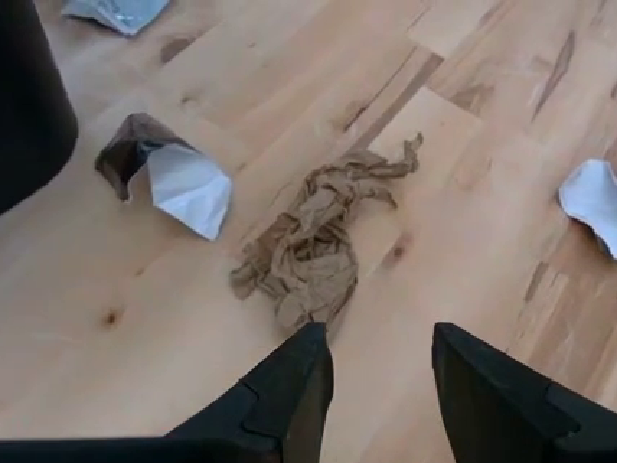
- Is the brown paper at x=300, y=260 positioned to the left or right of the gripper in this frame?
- The answer is left.
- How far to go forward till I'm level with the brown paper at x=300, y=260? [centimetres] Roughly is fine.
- 11 centimetres along the approach axis.
